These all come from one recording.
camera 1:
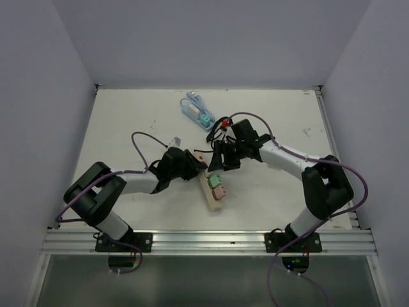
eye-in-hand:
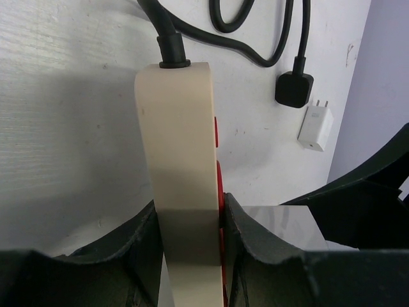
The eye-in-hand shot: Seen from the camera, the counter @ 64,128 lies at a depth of 4.6 in.
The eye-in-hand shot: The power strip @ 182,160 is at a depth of 3.9 in.
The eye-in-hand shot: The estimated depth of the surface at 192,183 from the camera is 4.1 in.
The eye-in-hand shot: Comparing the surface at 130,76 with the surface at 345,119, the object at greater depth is the surface at 345,119.
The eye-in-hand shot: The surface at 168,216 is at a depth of 4.4 in.
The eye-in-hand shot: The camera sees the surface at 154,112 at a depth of 3.5 in.
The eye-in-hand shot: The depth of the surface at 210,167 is 4.0 in.
